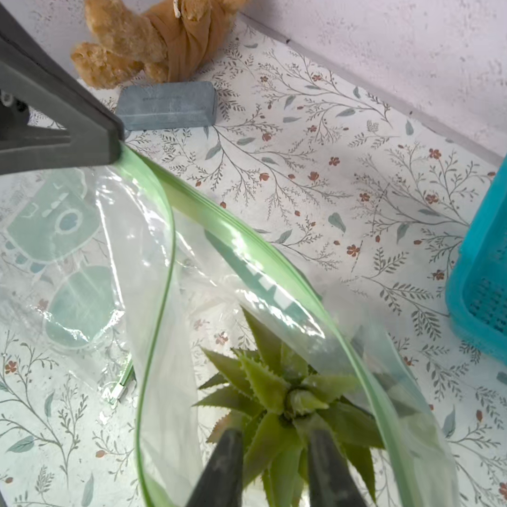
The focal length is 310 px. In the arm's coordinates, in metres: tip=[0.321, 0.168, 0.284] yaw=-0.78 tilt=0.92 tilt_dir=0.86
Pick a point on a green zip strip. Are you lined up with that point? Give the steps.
Green zip strip: pixel (221, 220)
Going straight down, the gripper lands at: (298, 438)
Error right in the picture ≈ -0.027 m
Error up in the picture ≈ 0.084 m
Picture right, in the arm's axes = (cos(yaw), sin(yaw)) = (cos(-0.78), sin(-0.78)) = (0.711, -0.703)
Picture up, in the arm's axes = (-sin(yaw), cos(yaw)) = (0.703, 0.711)
Move = error right · picture right + error up · picture up = -0.027 · (0.711, -0.703) + 0.084 · (0.703, 0.711) = (0.040, 0.079) m
New position = tip + move = (0.321, 0.168) + (0.040, 0.079) = (0.361, 0.247) m
Distance to move = √(0.040² + 0.079²) = 0.089 m
Lined up (within 0.02 m)? 0.089 ≥ 0.02, so no
